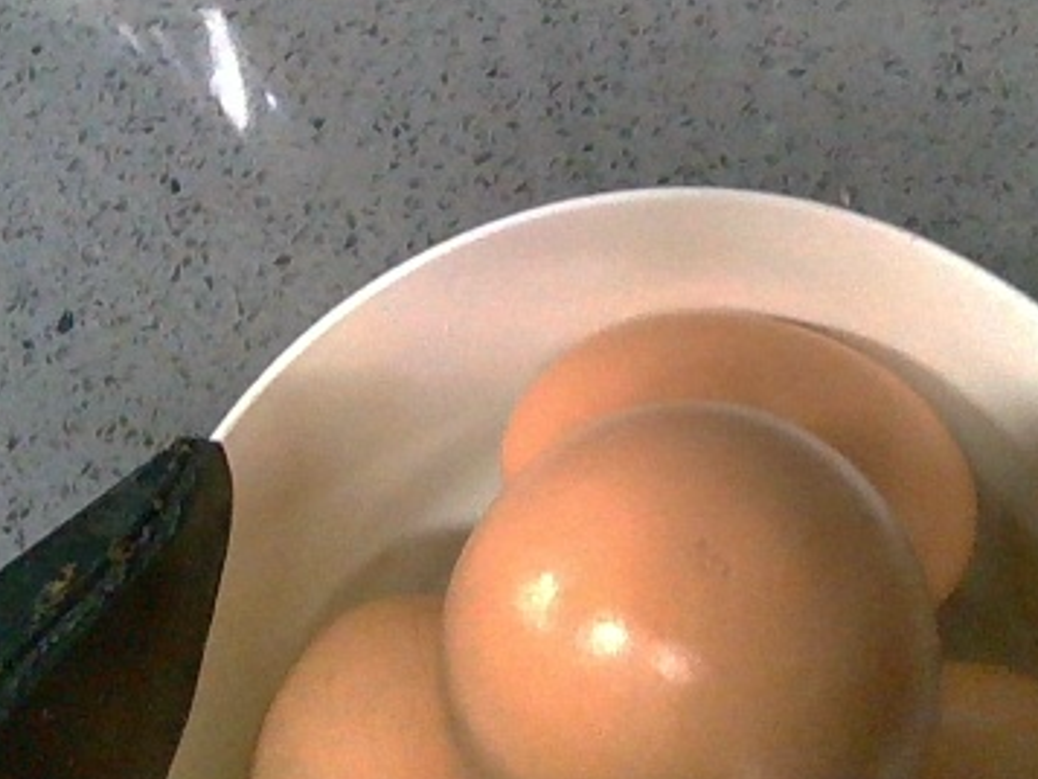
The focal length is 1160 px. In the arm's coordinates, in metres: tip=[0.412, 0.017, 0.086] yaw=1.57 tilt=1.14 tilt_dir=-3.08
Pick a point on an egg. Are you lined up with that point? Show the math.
Egg: pixel (690, 661)
Going straight down, the gripper lands at: (680, 483)
Offset right in the image ≈ 0.001 m
Offset up in the image ≈ -0.017 m
Image right, in the arm's axes = (cos(yaw), sin(yaw)) = (cos(1.57), sin(1.57)) = (0.001, 1.000)
Image up, in the arm's axes = (-sin(yaw), cos(yaw)) = (-1.000, 0.001)
Move = offset right × image right + offset up × image up = 0.001 × (0.001, 1.000) + (-0.017) × (-1.000, 0.001) = (0.017, 0.001) m
New position = tip + move = (0.412, 0.017) + (0.017, 0.001) = (0.429, 0.018) m
Distance to move = √(0.017² + 0.001²) = 0.017 m
Lined up (within 0.02 m)? 0.017 < 0.02, so yes
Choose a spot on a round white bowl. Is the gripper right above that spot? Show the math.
Round white bowl: pixel (359, 388)
Going straight down, the gripper lands at: (680, 483)
Offset right in the image ≈ -0.039 m
Offset up in the image ≈ 0.024 m
Image right, in the arm's axes = (cos(yaw), sin(yaw)) = (cos(1.57), sin(1.57)) = (0.001, 1.000)
Image up, in the arm's axes = (-sin(yaw), cos(yaw)) = (-1.000, 0.001)
Move = offset right × image right + offset up × image up = -0.039 × (0.001, 1.000) + 0.024 × (-1.000, 0.001) = (-0.024, -0.039) m
New position = tip + move = (0.412, 0.017) + (-0.024, -0.039) = (0.388, -0.022) m
Distance to move = √((-0.024)² + (-0.039)²) = 0.046 m
Lined up (within 0.02 m)? 0.046 ≥ 0.02, so no
